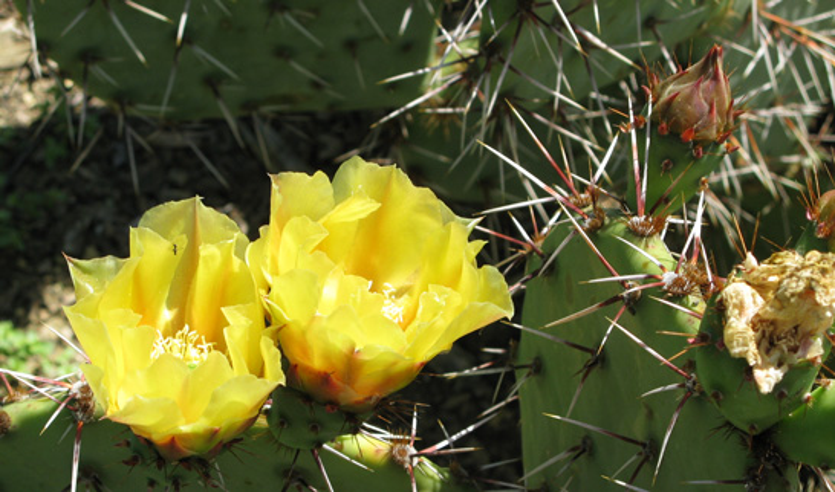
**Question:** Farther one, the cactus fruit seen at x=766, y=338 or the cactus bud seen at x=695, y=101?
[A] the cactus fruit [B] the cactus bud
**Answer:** [B] the cactus bud

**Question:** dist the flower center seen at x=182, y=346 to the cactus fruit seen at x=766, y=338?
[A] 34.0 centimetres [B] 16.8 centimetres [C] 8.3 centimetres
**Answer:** [B] 16.8 centimetres

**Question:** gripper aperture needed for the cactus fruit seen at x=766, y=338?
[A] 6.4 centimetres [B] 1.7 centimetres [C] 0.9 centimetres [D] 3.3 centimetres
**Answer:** [D] 3.3 centimetres

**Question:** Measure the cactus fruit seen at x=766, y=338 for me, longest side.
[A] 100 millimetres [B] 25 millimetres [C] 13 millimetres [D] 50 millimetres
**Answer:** [D] 50 millimetres

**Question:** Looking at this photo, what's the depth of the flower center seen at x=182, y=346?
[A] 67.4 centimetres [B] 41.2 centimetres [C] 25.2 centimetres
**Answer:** [B] 41.2 centimetres

